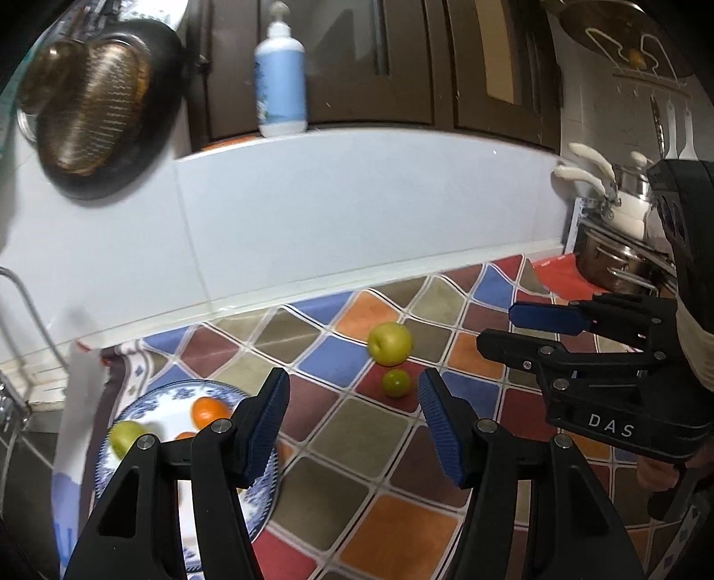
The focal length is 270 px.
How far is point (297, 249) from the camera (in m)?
0.336
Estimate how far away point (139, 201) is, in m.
0.232
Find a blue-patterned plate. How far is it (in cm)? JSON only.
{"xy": [162, 409], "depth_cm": 23.9}
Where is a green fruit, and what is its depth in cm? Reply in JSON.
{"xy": [395, 381], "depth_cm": 25.7}
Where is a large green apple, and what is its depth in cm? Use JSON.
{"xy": [390, 343], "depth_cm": 28.1}
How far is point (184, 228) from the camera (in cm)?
27.1
